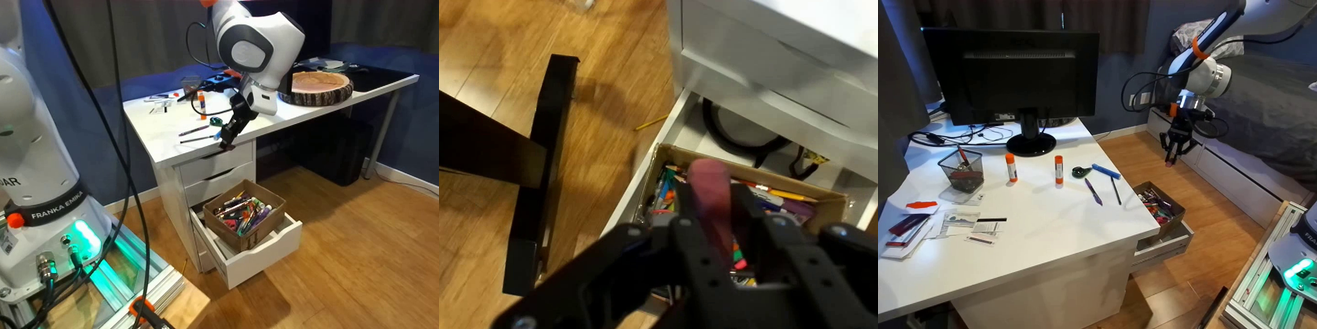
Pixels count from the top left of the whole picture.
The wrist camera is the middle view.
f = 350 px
Question: How far is the surface at 589,109 from me, looking through this camera?
Options: 1058 millimeters | 3537 millimeters | 2365 millimeters | 1582 millimeters
Answer: 1058 millimeters

Question: With the eraser at 709,182 as zero, what's the depth of the surface at 565,135?
Options: 1457 millimeters | 878 millimeters | 2417 millimeters | 4011 millimeters
Answer: 878 millimeters

Question: Camera-to-surface at 813,258 range?
Options: 58 millimeters | 34 millimeters | 99 millimeters | 171 millimeters
Answer: 99 millimeters

Question: Quick one: depth of the surface at 743,47?
Options: 183 millimeters | 345 millimeters | 97 millimeters | 649 millimeters
Answer: 345 millimeters

Question: For the surface at 850,60 and the surface at 693,273, whose distance to the camera is larger?
Options: the surface at 850,60 | the surface at 693,273
Answer: the surface at 850,60

Question: Give the depth of the surface at 790,185 relative to the camera.
Options: 436 millimeters | 129 millimeters | 237 millimeters
Answer: 436 millimeters

Question: Tell me the distance between the surface at 589,109 and the surface at 813,258.
Options: 1009 millimeters | 507 millimeters | 2010 millimeters
Answer: 1009 millimeters

